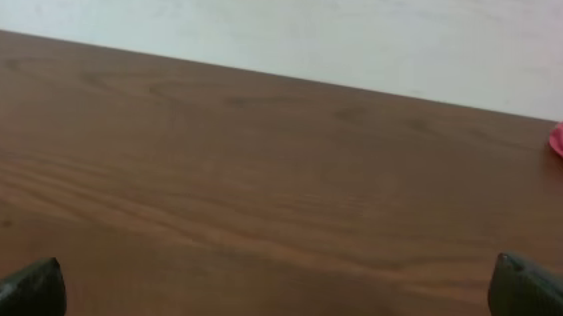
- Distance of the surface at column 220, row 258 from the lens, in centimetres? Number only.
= 32.5
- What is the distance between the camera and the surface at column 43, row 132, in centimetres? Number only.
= 43.0
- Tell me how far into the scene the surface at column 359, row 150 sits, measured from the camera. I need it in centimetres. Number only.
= 46.9
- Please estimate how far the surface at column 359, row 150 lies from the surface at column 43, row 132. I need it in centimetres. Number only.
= 32.7
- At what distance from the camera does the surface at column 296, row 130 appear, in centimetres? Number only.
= 48.9
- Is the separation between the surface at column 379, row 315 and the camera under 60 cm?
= yes
